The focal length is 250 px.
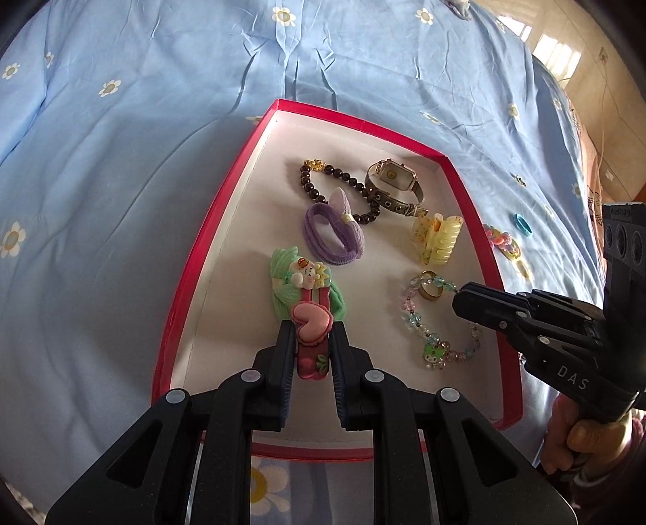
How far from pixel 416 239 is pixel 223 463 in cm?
19.1

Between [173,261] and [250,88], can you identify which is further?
[250,88]

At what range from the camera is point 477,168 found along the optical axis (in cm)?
28.0

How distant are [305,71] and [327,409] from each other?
458 millimetres

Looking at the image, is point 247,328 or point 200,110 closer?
point 247,328

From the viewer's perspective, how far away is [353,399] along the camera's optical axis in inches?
2.83

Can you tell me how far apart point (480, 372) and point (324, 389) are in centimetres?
11.8

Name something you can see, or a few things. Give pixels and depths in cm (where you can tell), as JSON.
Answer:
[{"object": "heart clip", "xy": [310, 323], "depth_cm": 11.7}, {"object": "red tray", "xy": [189, 282], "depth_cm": 10.6}, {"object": "beaded bracelet", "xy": [420, 323]}]

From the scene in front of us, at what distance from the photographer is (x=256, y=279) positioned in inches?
5.51

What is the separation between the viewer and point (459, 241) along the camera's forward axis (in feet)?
0.662

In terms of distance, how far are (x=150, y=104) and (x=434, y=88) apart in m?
0.517

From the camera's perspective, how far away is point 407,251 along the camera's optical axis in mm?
181

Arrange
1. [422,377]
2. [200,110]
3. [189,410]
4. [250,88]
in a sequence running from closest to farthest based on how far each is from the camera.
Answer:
[189,410], [422,377], [200,110], [250,88]

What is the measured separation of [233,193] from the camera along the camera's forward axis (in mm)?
156

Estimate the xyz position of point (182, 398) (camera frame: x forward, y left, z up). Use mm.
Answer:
(65, 42, -43)

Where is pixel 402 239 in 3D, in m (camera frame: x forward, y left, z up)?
(0.186, -0.072, 0.021)

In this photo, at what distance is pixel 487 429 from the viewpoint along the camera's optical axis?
0.154ft

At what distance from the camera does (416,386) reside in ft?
0.415
